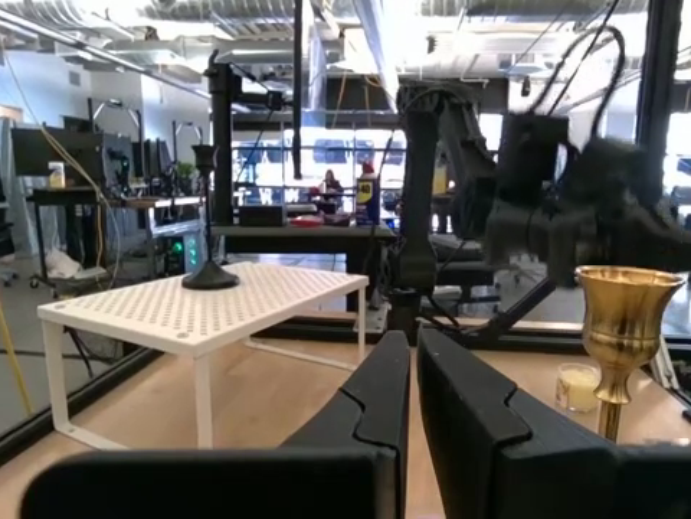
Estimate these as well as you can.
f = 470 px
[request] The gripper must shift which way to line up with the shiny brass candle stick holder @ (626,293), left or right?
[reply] right
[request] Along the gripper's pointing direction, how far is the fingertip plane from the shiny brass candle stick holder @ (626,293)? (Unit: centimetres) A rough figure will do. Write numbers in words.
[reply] four centimetres
